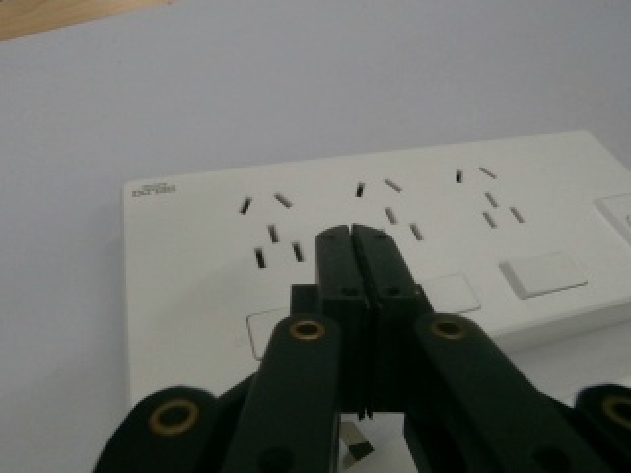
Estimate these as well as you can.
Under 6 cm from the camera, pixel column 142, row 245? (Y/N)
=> N
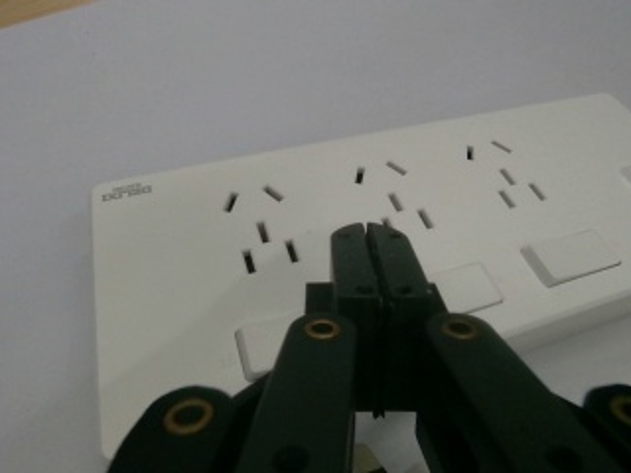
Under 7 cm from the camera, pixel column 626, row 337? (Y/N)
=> N
